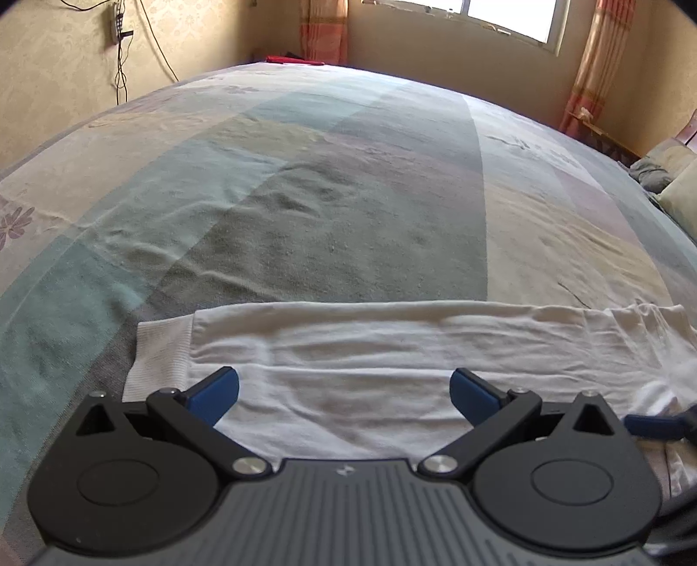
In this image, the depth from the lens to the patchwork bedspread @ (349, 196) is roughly 13 inches.
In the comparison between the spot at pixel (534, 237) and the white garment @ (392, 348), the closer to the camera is the white garment @ (392, 348).
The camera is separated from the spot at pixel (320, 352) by 7 inches.
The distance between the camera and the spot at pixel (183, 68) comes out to 50 inches.
